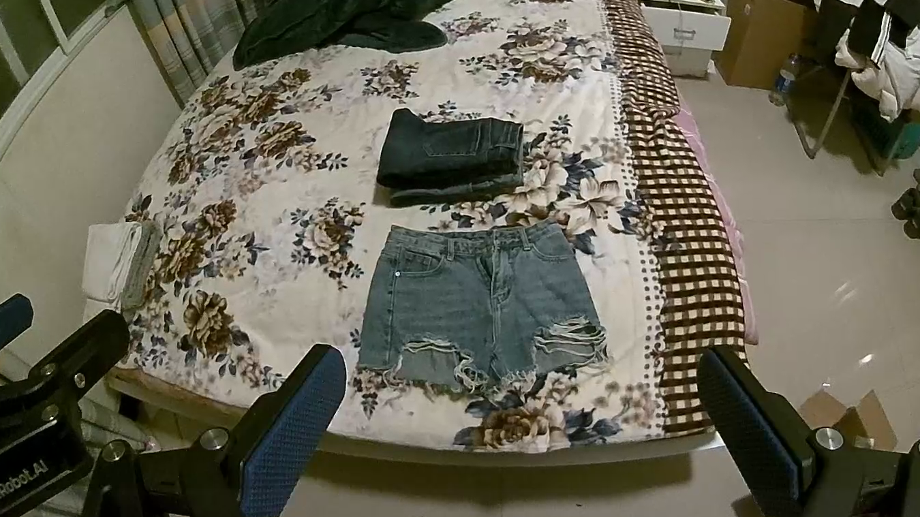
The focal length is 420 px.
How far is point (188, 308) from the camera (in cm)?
81.8
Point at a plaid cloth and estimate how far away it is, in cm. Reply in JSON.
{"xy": [692, 279], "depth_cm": 72.8}
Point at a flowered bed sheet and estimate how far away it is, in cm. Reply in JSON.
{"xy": [268, 205], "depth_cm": 99.8}
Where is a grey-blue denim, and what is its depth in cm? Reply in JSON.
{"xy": [491, 310], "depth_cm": 74.2}
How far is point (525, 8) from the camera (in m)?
1.547
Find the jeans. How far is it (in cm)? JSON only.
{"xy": [454, 159], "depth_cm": 91.8}
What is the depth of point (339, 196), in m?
1.013
